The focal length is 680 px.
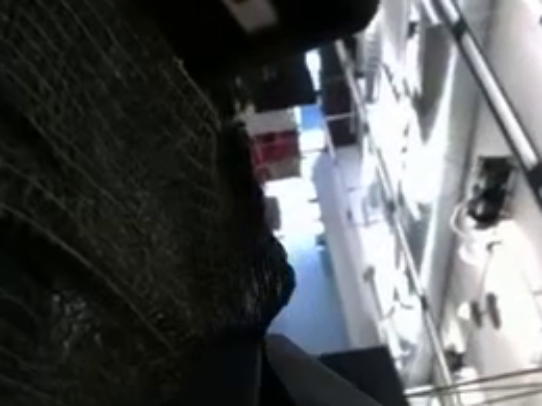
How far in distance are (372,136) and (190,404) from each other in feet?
18.63

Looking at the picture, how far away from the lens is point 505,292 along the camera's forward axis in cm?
507.9

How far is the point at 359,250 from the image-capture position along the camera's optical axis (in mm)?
5492

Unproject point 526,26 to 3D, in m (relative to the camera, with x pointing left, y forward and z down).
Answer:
(-1.740, 4.963, -1.219)

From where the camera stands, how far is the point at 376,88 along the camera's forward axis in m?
5.64

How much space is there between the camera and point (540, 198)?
11.226ft

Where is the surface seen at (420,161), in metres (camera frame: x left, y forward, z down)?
(-1.179, 5.680, -0.330)

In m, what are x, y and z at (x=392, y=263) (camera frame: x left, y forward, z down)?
(-0.969, 5.665, 0.500)

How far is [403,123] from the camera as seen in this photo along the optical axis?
5.68 m

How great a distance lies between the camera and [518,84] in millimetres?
5140

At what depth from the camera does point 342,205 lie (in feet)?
17.92

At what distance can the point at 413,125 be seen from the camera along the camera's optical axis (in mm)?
5676

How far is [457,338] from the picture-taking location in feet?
18.49
